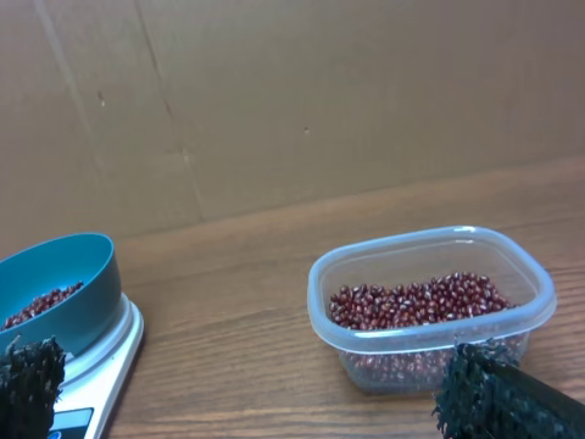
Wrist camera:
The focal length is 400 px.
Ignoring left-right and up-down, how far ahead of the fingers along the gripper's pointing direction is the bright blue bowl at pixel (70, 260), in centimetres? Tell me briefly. Roughly 31.2 cm ahead of the tips.
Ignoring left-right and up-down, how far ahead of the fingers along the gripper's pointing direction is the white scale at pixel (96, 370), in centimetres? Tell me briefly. Roughly 19.0 cm ahead of the tips.
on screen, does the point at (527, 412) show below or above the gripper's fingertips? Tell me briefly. In the image, the point at (527, 412) is below the gripper's fingertips.
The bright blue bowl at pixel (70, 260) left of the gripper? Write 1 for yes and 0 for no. 1
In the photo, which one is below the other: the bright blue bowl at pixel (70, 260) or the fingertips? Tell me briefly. In the photo, the fingertips are below the bright blue bowl at pixel (70, 260).
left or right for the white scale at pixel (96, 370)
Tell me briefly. Left, no doubt.
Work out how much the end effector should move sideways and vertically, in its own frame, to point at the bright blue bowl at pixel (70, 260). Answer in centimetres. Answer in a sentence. Move the gripper 21.4 cm to the left and 15.8 cm down.
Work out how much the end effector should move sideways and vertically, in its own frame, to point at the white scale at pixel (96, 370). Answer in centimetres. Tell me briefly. It's 14.5 cm to the left and 19.9 cm down.
